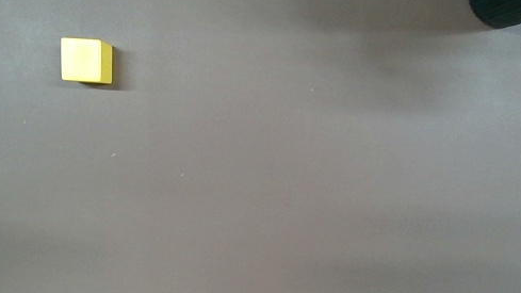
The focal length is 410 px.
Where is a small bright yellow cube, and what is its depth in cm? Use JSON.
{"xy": [86, 58], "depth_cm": 50.1}
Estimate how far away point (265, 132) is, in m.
0.559
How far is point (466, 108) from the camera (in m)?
0.545
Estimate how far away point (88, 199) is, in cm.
58.5
